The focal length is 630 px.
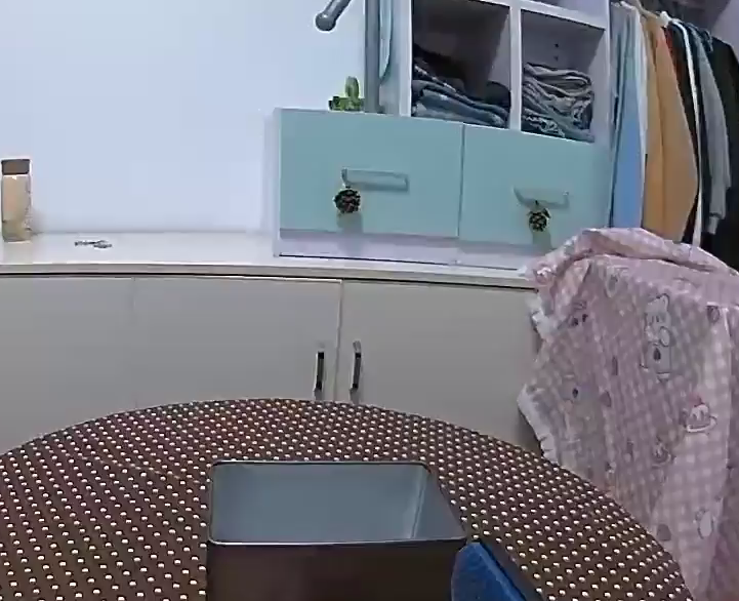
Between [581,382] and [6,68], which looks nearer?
[581,382]

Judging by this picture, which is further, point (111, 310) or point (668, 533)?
point (111, 310)

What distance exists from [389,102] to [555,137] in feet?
1.175

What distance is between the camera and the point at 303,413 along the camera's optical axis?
629mm

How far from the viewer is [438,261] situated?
4.234 feet

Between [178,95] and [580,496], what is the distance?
130.4 cm

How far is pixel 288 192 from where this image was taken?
1.187m

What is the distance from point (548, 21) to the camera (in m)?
1.297

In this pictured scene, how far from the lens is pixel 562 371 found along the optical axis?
1226 mm

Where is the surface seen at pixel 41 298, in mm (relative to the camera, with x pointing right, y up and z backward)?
(-581, 12, -1027)

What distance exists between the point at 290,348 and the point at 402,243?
0.313m

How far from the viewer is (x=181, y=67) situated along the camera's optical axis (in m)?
1.426

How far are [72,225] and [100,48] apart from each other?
1.493 ft

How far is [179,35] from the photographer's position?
1.408m

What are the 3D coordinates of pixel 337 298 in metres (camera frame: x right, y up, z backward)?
(-0.057, 0.003, -1.153)

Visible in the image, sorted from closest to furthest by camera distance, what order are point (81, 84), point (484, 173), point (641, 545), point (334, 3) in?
point (641, 545), point (334, 3), point (484, 173), point (81, 84)

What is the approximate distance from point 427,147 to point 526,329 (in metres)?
0.403

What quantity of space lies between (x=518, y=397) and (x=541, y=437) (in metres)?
0.095

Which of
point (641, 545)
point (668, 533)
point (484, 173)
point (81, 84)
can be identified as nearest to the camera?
point (641, 545)

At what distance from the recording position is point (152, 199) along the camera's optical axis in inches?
58.15

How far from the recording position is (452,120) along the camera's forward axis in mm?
1237

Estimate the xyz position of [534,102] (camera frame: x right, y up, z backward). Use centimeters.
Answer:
(38.0, 43.3, -132.5)

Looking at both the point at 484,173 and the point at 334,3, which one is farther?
the point at 484,173
